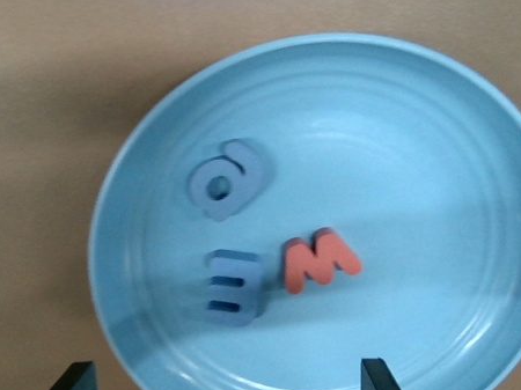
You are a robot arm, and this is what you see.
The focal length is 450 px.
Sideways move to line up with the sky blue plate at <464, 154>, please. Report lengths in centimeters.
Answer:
9.6 centimetres to the right, approximately.
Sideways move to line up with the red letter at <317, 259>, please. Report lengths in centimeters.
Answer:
3.7 centimetres to the right, approximately.
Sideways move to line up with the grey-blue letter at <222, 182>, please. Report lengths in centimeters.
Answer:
0.5 centimetres to the left, approximately.
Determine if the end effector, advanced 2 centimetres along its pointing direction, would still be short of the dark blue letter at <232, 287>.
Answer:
yes
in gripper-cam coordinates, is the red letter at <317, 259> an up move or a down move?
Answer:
Should be up.
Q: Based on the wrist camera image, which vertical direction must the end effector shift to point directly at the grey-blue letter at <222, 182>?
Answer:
Nudge it up.
